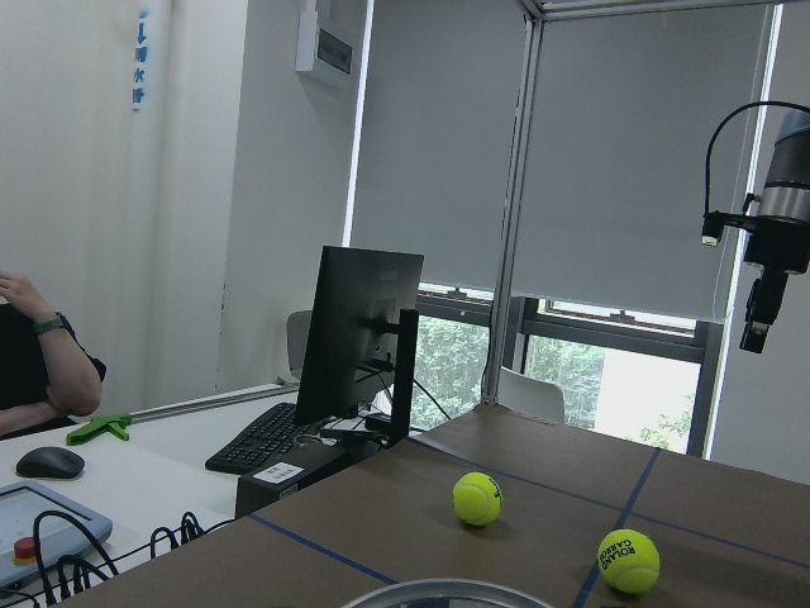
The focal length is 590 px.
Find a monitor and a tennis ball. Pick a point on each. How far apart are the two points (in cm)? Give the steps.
Monitor: pixel (361, 341), depth ≈ 118.0 cm
Tennis ball: pixel (628, 557), depth ≈ 65.4 cm
Difference in the image plane ≈ 39.7 cm
Depth difference = 118.0 − 65.4 = 52.6 cm
Total distance = √(difference in the image plane² + depth difference²) = √(39.7² + 52.6²) = 65.9 cm
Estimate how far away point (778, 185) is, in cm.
71.4
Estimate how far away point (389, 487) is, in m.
0.888
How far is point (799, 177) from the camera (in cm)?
69.9
